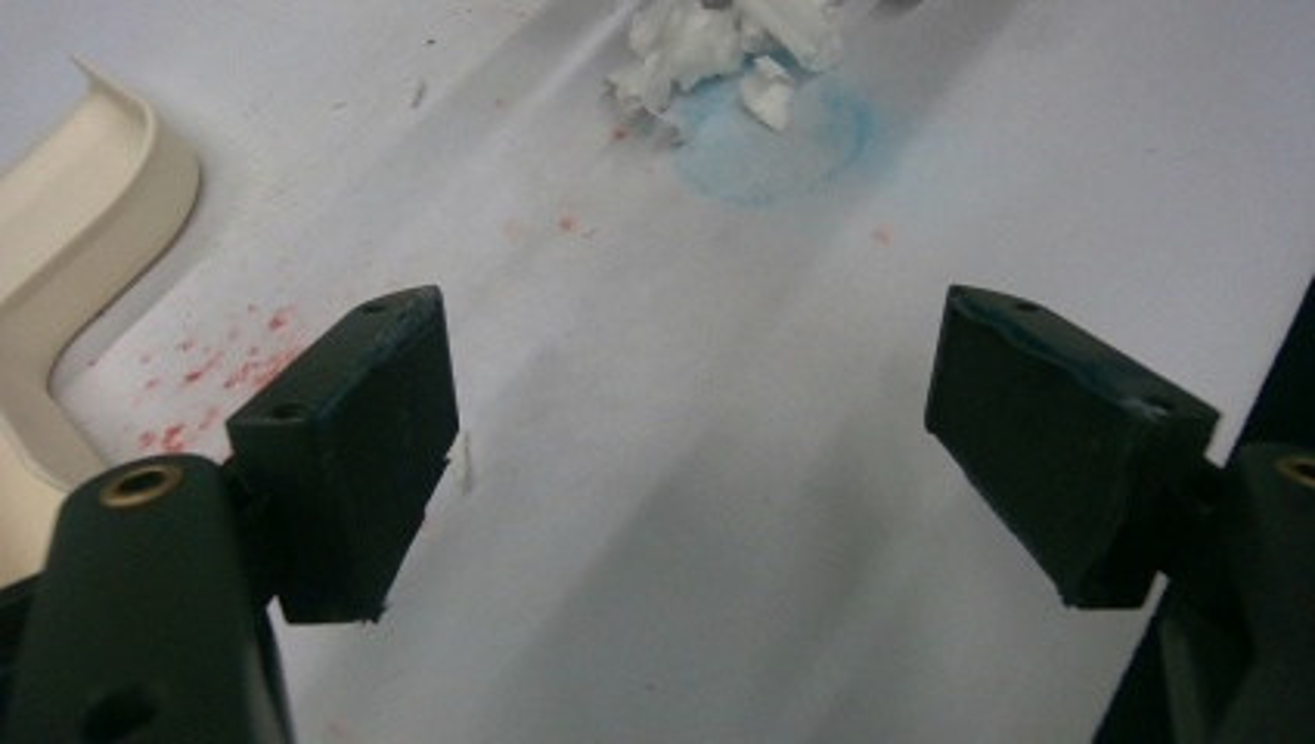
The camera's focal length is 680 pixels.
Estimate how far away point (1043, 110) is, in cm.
14.3
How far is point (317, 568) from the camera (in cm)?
7.7
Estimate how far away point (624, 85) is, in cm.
16.3
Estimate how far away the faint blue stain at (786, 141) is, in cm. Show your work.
Physical size ≈ 4.5 cm
Endpoints: (680, 145), (875, 139)
Size in pixels = sqrt((875 - 680)^2 + (145 - 139)^2) = 195 px
Depth = focal length * physical size / size in pixels = 680 * 4.5 / 195 = 15.7 cm
